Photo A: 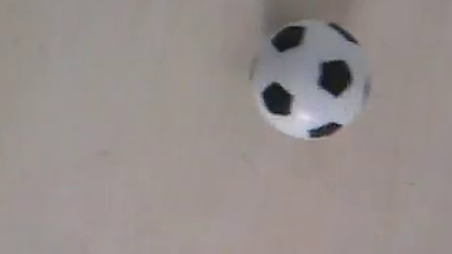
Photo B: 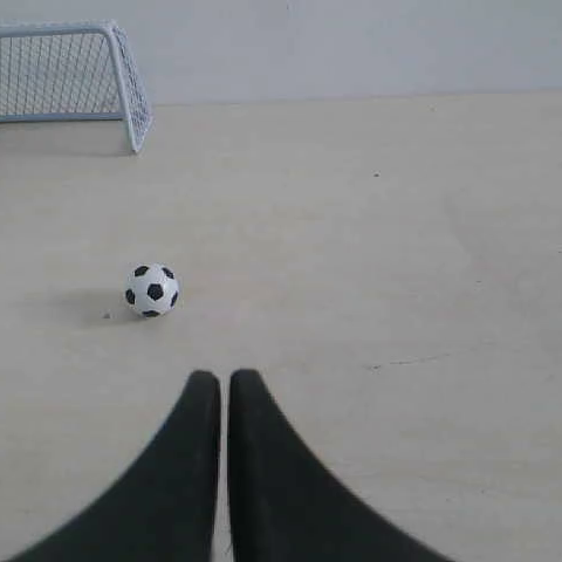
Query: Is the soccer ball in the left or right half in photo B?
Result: left
